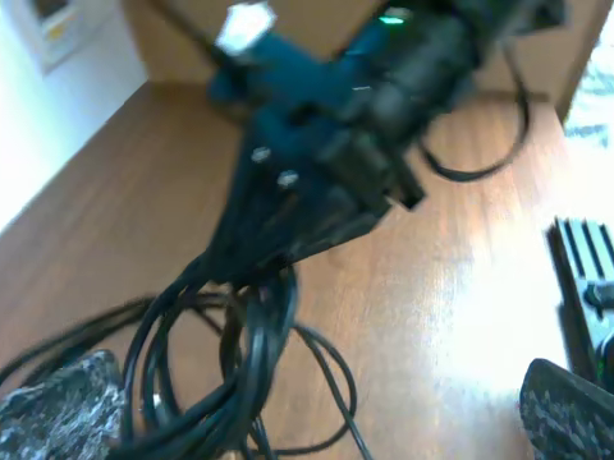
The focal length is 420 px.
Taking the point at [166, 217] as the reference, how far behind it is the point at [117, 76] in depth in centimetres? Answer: 21.3 cm
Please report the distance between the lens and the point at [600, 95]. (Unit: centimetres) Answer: 174.1 cm
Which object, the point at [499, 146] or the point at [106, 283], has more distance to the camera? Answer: the point at [499, 146]
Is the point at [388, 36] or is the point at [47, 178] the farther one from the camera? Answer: the point at [47, 178]
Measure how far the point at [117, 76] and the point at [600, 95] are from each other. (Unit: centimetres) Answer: 192.0 cm
